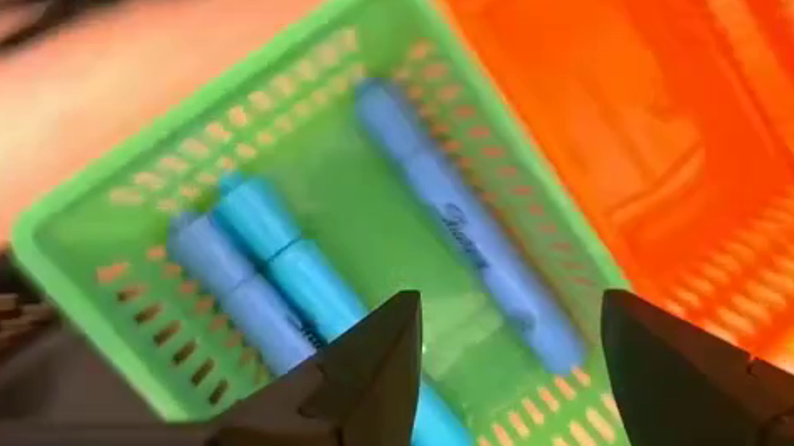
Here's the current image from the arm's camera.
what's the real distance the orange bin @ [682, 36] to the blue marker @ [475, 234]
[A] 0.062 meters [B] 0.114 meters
B

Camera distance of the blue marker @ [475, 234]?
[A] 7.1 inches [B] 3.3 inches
A

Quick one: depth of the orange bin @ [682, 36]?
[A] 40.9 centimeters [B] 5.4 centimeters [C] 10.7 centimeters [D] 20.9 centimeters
D

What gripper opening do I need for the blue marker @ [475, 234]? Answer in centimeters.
1.6 centimeters.

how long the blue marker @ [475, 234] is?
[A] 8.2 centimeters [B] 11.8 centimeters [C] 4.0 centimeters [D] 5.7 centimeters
B

